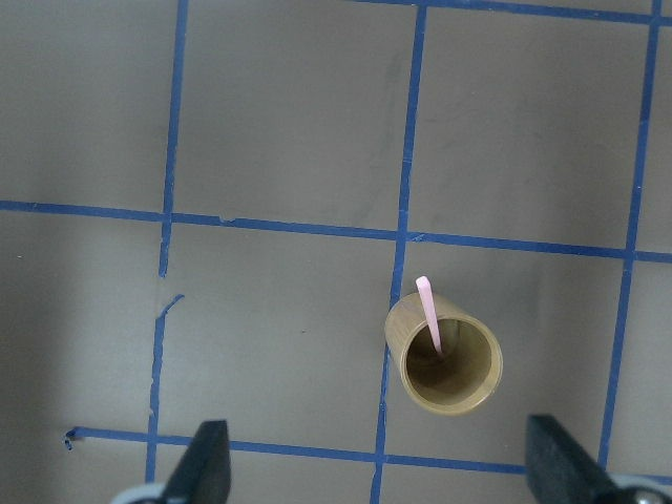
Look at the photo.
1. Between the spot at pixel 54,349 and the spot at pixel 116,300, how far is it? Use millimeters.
87 millimetres
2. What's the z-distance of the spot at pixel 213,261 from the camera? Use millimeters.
509 millimetres
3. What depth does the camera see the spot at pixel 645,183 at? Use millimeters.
495 millimetres
